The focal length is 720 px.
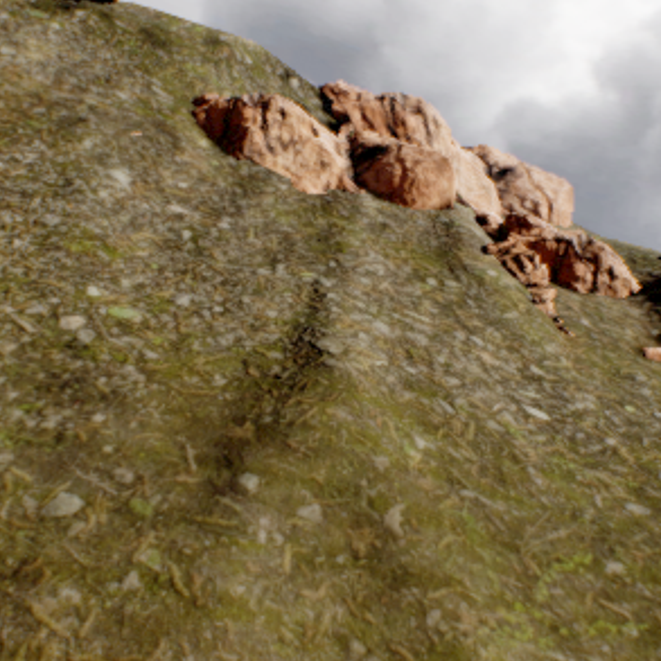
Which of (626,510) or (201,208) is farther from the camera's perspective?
(201,208)

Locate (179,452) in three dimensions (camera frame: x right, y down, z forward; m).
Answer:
(-5.99, 4.86, 29.82)

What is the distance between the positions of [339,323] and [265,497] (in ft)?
48.5

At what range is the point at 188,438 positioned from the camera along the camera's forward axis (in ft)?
101

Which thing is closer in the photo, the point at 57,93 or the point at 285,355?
the point at 285,355

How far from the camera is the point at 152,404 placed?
32.6 meters

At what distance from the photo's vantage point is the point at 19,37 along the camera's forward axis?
66417 millimetres

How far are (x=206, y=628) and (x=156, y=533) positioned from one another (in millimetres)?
4349

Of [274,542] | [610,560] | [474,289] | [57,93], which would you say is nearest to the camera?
[274,542]

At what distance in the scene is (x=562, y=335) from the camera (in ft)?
164

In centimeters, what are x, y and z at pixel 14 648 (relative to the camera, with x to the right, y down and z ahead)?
(-874, 884, 2117)

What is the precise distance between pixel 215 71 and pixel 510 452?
57978 millimetres

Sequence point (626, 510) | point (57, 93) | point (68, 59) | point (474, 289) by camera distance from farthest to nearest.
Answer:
point (68, 59) → point (57, 93) → point (474, 289) → point (626, 510)

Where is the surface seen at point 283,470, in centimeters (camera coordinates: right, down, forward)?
(-180, 558, 2953)

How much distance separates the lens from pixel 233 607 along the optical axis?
76.7 ft

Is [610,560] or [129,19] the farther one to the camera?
[129,19]

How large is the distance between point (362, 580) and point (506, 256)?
36.4m

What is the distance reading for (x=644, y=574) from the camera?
92.8ft

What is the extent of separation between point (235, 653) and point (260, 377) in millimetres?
15323

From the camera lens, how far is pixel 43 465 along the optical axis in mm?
28316

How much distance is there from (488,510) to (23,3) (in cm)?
6928

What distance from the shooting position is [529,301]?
5154 centimetres

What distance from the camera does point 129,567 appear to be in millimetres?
24167
